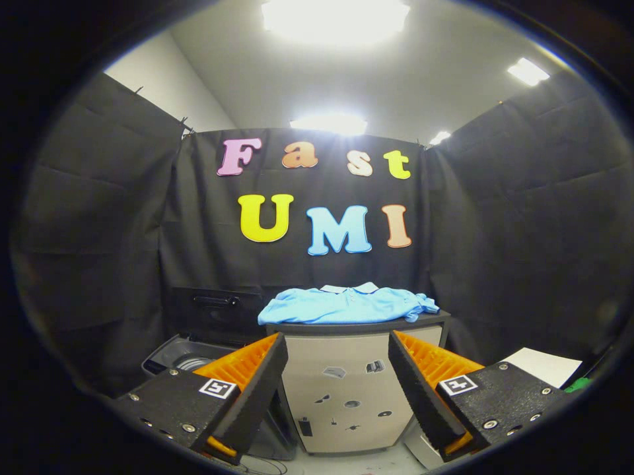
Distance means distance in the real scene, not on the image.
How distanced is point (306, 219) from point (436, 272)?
0.841 metres

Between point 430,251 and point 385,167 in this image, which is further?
point 385,167

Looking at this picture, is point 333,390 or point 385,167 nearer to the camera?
point 333,390

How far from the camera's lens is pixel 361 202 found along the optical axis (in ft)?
4.170

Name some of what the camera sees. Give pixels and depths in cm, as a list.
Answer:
- cabinet [345,389]: 38.0 cm
- washer [189,359]: 54.3 cm
- blue shirt [345,305]: 46.0 cm

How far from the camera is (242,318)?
2.000ft

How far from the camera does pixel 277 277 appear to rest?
46.72 inches

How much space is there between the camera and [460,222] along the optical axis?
38.43 inches

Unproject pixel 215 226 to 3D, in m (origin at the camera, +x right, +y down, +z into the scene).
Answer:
(-0.593, -0.077, 1.166)

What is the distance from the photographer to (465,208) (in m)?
0.944

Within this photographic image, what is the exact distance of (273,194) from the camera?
4.170 feet

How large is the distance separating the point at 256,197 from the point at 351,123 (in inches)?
98.31

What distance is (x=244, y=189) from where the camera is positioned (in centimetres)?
125.2

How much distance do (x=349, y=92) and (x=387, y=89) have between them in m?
0.484

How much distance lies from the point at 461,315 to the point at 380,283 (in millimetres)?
516

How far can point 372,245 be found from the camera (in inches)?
47.87

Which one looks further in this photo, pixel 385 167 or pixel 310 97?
pixel 310 97

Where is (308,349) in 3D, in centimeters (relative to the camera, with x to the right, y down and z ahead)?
(-2.2, 25.4, 37.8)
